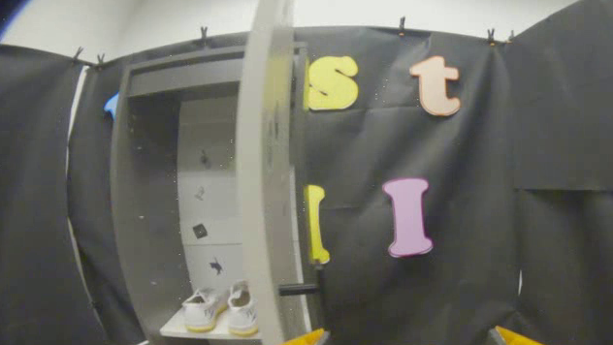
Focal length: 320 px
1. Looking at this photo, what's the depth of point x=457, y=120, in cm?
The depth is 107.3 cm.
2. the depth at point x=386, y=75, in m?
It's about 1.133 m away.
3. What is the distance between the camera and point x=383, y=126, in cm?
Maybe 109.8 cm.
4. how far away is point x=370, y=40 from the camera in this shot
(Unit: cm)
116.0 cm.
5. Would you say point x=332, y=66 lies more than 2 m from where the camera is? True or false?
False
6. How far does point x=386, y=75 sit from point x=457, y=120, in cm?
33.3 cm or so.
